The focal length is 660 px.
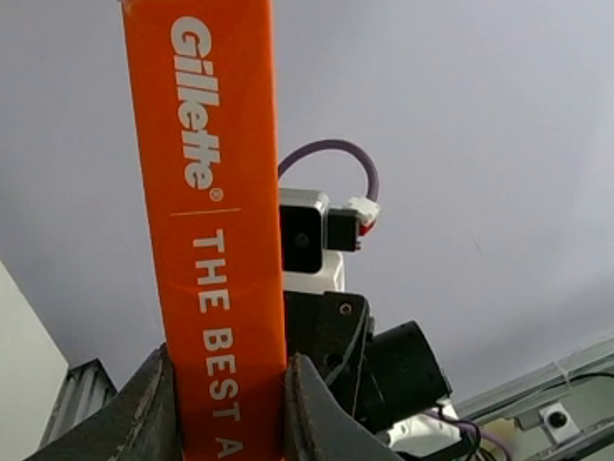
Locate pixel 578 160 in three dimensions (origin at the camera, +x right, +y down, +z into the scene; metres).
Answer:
(0.346, -0.088, 0.873)

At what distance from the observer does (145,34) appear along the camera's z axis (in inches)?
4.26

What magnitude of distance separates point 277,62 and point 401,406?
0.511m

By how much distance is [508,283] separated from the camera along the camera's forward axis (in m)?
0.912

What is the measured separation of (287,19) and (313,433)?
742 millimetres

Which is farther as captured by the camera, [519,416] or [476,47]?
[519,416]

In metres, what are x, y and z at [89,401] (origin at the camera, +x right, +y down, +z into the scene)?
(-0.279, 0.219, 0.804)

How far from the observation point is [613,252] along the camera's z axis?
915 mm

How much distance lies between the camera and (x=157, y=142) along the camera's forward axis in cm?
11.4

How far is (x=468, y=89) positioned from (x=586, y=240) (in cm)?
26.8

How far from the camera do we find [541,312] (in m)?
0.929

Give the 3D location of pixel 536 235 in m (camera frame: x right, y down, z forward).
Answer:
(0.304, 0.008, 0.896)

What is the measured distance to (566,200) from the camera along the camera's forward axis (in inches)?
34.92

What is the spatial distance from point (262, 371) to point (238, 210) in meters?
0.034

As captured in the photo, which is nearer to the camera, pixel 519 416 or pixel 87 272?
pixel 87 272

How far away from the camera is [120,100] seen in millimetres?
784

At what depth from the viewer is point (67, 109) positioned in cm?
77.8

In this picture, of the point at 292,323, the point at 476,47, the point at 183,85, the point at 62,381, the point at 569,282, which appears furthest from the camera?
the point at 569,282

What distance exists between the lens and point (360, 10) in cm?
79.1

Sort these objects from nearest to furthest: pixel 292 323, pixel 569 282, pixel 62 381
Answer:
1. pixel 292 323
2. pixel 62 381
3. pixel 569 282

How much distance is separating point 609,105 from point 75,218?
2.253 ft

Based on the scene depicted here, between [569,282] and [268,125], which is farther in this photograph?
[569,282]

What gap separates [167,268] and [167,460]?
35 mm
